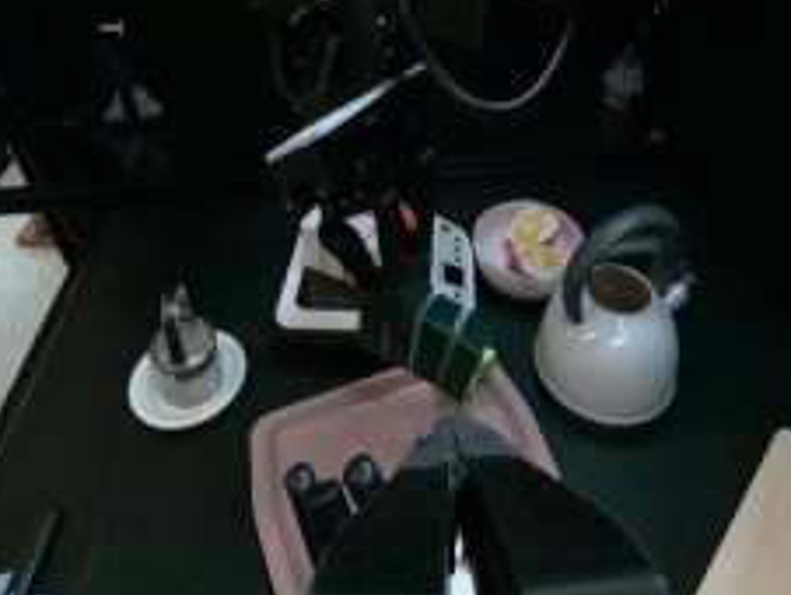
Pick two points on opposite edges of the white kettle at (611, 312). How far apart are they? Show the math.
Real size ≈ 9.5 cm
Endpoints: (552, 303), (673, 323)
Size in pixels = √((673 − 552)² + (323 − 303)²) = 123 px
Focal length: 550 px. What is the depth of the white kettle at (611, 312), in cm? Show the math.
Distance = focal length × real size ÷ size in pixels = 550 × 9.5 ÷ 123 = 42.5 cm
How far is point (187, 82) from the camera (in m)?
0.692
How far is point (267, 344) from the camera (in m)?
0.504
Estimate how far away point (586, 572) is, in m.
0.078
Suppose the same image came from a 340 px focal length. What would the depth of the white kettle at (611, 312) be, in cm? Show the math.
Distance = focal length × real size ÷ size in pixels = 340 × 9.5 ÷ 123 = 26.3 cm
